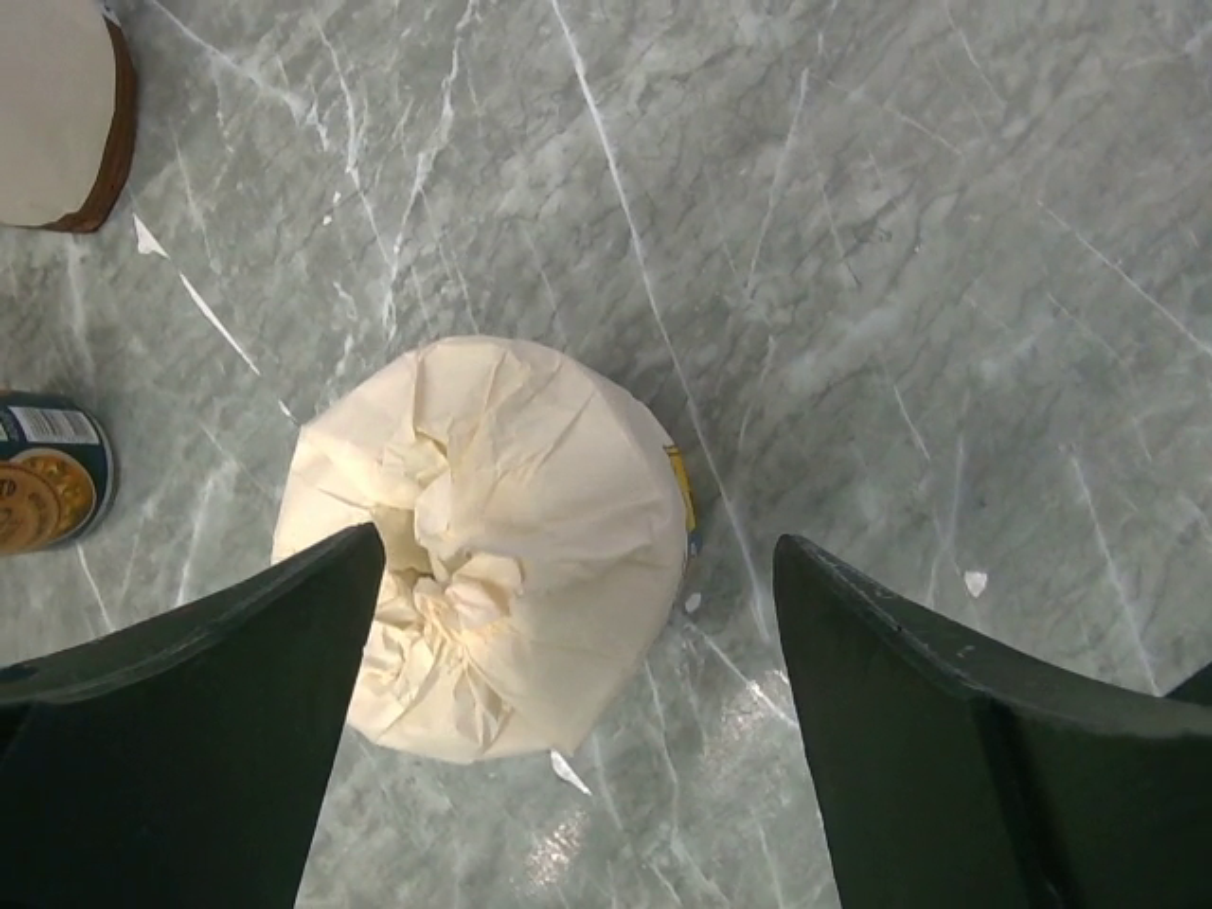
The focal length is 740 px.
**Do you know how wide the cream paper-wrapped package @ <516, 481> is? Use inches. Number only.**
4.4

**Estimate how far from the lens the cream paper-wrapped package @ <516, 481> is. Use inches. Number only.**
7.1

